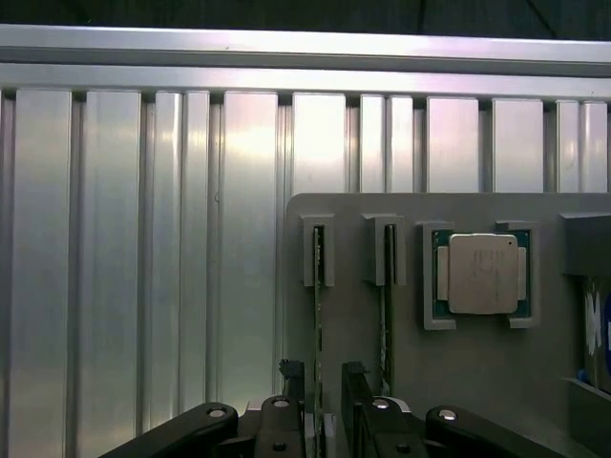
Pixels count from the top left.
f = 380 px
Numbering them 1 and 2 from the left in this photo, which gets number 1, the table slats or the processor? Return JSON.
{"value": "the table slats"}
Suppose a caption reads 'the processor appears on the right side of the table slats'. Is the caption in error? Return JSON.
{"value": "no"}
Suppose the photo is turned upside down. Does the table slats end up nearer the bottom than the processor? Return JSON.
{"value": "yes"}
